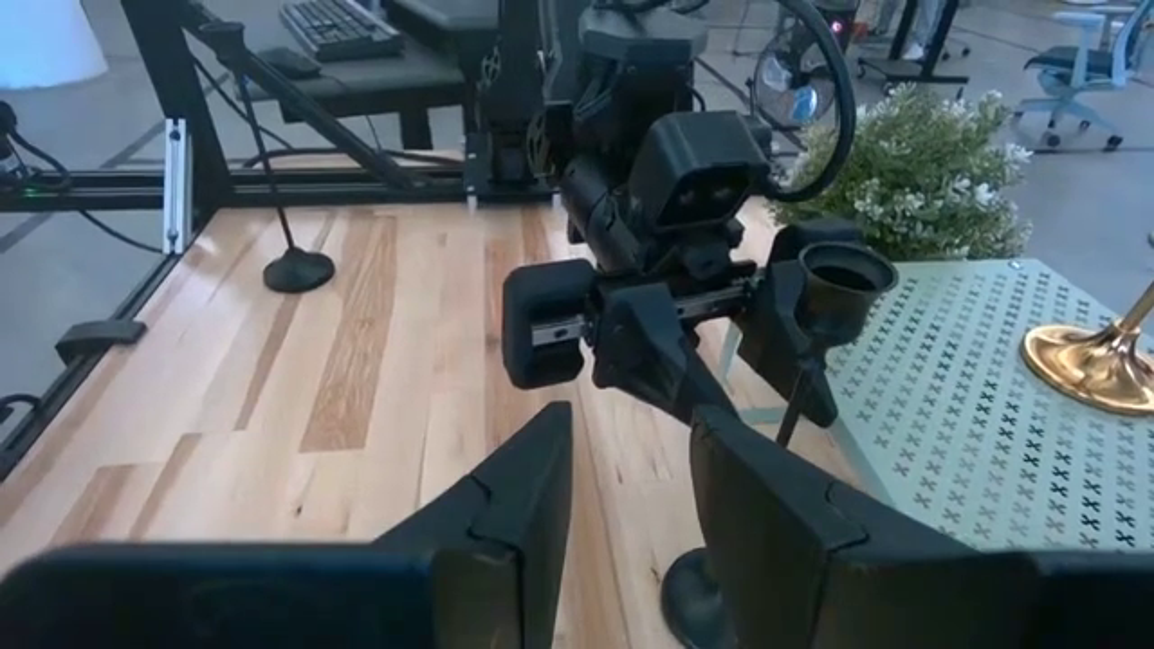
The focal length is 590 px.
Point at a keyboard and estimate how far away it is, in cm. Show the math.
Position in the image: (334, 27)
Endpoints: (289, 30), (395, 30)
Size in the image = 395 - 289 = 106 px
Real size ≈ 18.5 cm
Depth = focal length · real size / size in the image = 590 · 18.5 / 106 = 103.0 cm
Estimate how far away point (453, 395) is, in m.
0.46
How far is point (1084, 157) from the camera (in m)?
3.07
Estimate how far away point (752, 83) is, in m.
3.40
